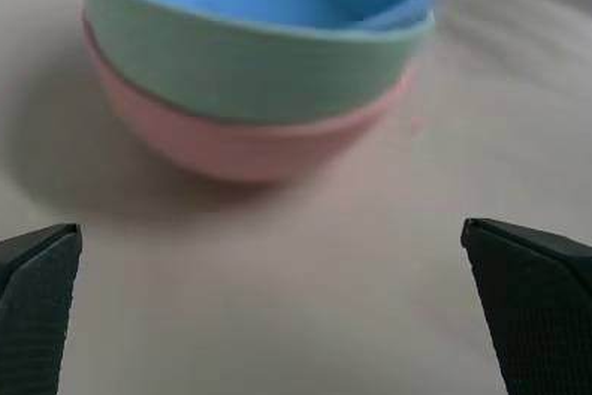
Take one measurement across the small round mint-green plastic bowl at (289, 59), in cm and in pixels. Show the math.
True span ≈ 10.6 cm
Edges: (91, 26), (397, 78)
Apparent span = √((397 - 91)² + (78 - 26)²) = 310 px
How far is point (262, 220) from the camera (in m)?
0.242
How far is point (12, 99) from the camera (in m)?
0.280
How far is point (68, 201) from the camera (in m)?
0.242
